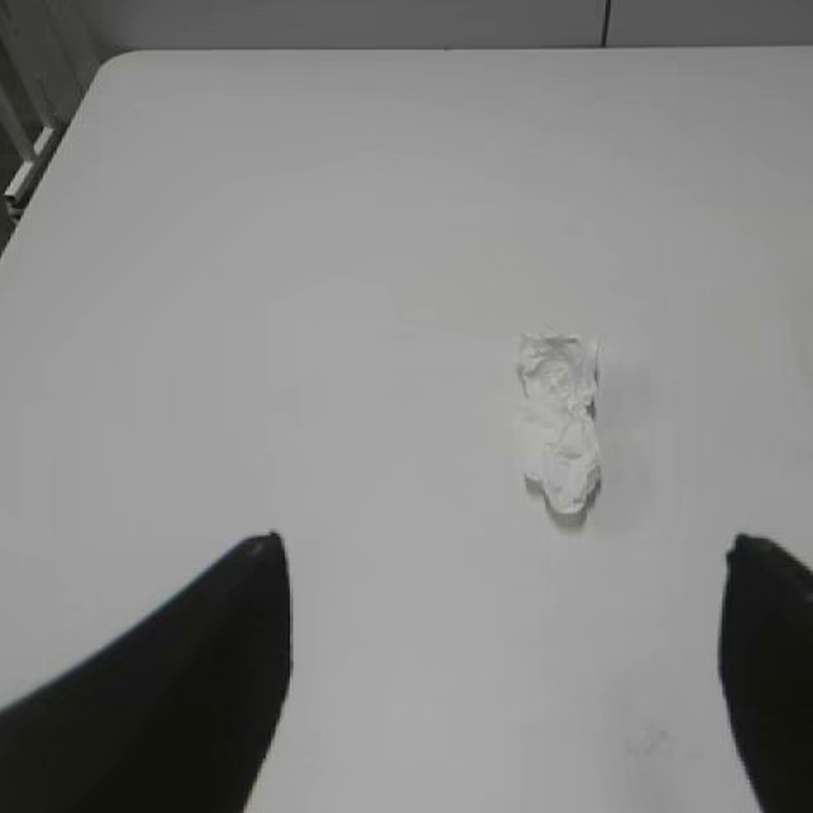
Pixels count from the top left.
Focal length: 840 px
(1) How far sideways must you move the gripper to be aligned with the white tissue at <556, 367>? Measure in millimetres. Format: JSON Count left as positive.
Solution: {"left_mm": -31}
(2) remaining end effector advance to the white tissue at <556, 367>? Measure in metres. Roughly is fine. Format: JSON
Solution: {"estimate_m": 0.29}
